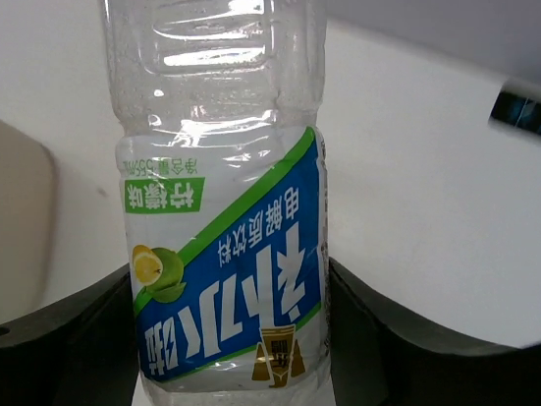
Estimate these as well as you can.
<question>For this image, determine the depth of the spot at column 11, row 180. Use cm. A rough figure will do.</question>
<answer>29cm</answer>
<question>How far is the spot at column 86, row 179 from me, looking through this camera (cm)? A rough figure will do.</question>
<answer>33cm</answer>
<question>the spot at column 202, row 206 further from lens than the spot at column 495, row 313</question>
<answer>no</answer>
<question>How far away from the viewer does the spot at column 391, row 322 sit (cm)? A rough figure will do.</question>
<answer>8cm</answer>
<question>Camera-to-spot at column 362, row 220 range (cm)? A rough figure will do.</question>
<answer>30cm</answer>
